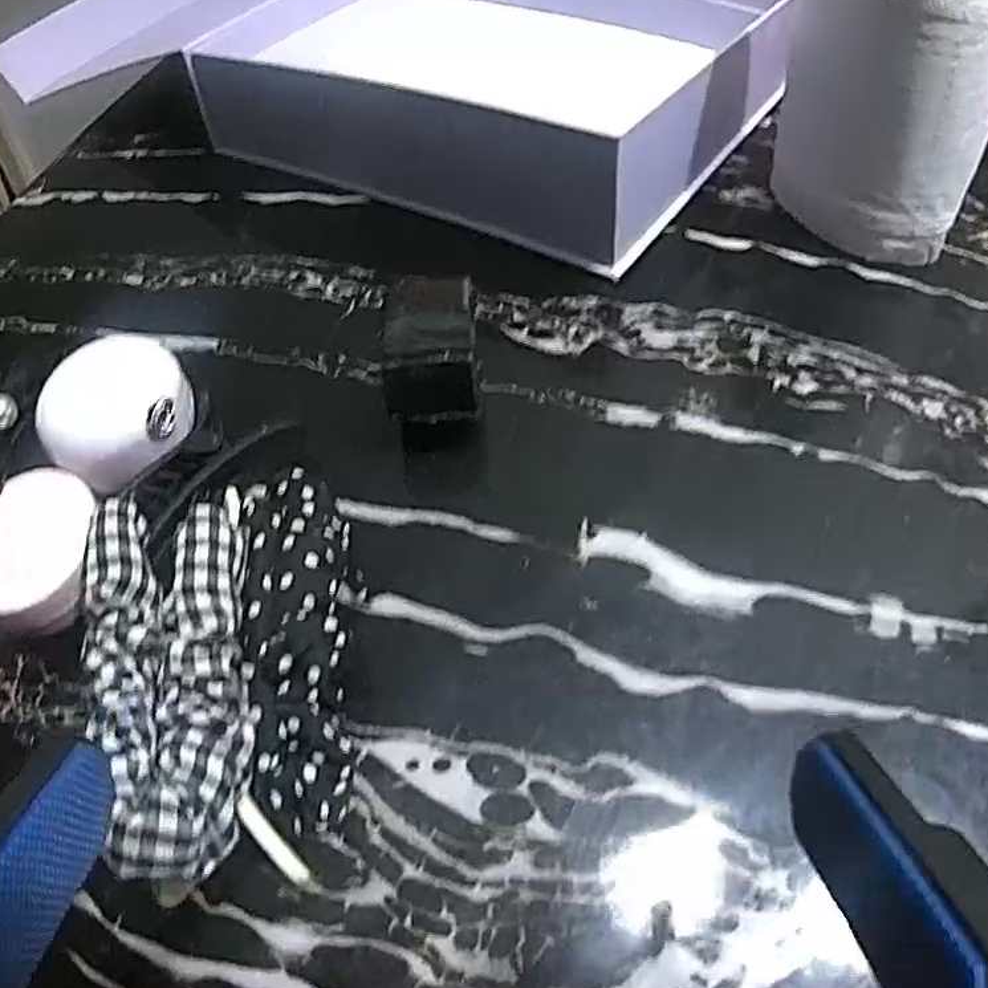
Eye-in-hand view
Trading the positions of the small black block at (427,360) and the scrunchies, which of them, the scrunchies or the small black block at (427,360), moves to the left?
Answer:
The small black block.
If the scrunchies started tipping sideways toward the small black block at (427,360), which side of the scrunchies, left or right as the camera sees it, would need a brace?
Answer:
Right.
